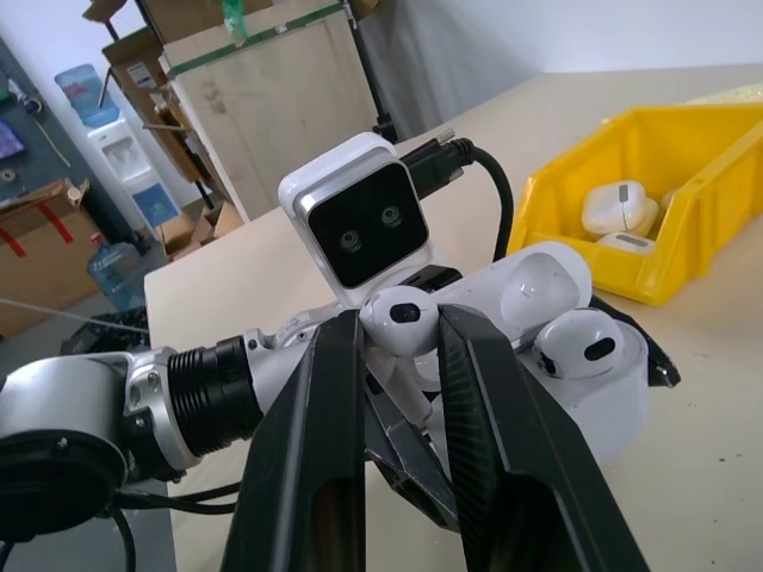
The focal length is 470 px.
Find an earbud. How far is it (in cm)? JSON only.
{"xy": [578, 346], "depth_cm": 12.0}
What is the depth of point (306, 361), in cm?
7.7
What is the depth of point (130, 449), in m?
0.224
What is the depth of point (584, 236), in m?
0.393
